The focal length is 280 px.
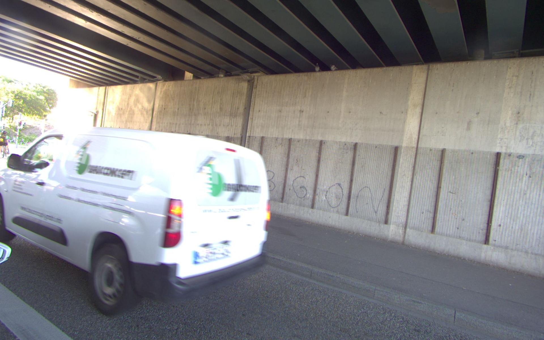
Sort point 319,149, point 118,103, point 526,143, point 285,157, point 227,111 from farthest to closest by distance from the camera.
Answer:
point 118,103 > point 227,111 > point 285,157 > point 319,149 > point 526,143

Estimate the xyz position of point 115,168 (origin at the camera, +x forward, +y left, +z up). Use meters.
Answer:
(2.86, 1.61, 0.09)

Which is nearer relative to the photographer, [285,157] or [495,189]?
[495,189]

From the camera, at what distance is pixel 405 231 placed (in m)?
7.13

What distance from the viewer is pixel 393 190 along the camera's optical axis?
7297 millimetres

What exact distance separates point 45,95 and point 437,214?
91.7 metres

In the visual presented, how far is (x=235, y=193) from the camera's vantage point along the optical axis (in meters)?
2.92

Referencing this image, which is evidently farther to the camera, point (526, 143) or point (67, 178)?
point (526, 143)

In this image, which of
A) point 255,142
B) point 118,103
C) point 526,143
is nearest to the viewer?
point 526,143

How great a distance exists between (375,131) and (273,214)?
16.6 feet

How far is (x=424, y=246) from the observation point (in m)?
6.89

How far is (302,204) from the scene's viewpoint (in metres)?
8.62

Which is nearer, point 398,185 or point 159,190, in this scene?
point 159,190

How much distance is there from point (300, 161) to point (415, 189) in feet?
10.8

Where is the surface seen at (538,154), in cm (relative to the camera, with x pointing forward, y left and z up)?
(590, -559, 46)

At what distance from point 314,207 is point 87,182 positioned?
631 centimetres

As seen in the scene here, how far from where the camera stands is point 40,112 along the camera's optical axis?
2291 inches

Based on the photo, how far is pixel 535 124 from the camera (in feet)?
19.6

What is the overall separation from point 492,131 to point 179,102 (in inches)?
421

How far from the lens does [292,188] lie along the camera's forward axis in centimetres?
884

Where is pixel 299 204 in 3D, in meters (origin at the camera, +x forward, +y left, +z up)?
(8.69, -0.80, -0.81)

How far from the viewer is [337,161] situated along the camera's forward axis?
8140mm

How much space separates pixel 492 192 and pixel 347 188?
3277 mm
